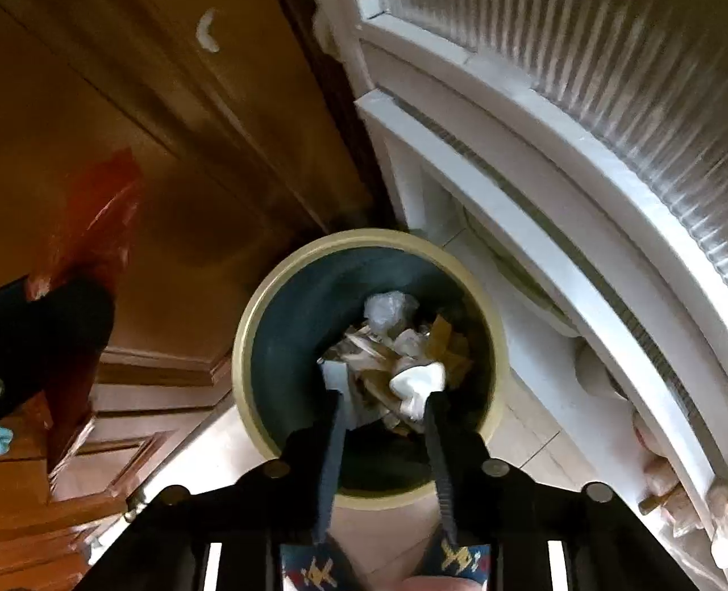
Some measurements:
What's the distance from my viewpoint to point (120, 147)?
17.3 cm
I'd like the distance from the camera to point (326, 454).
8.1 cm
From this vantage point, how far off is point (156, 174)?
21.2 cm
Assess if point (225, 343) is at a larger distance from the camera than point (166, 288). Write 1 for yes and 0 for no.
1
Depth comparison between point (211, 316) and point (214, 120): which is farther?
point (211, 316)
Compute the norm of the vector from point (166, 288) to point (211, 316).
9.9 cm
